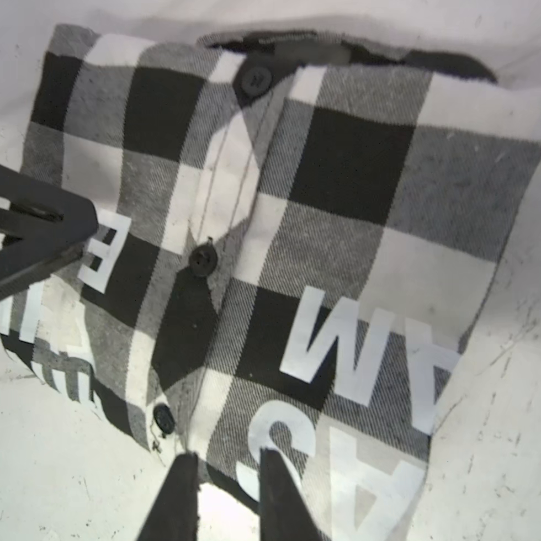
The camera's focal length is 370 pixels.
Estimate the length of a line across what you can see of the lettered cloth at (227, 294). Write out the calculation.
Real size ≈ 20.3 cm
Edge pixels: (168, 458), (322, 34)
Size in pixels = sqrt((322 - 168)^2 + (458 - 34)^2) = 451 px
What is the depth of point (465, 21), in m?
0.17
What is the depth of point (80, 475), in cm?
23.5
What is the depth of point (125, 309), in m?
0.18
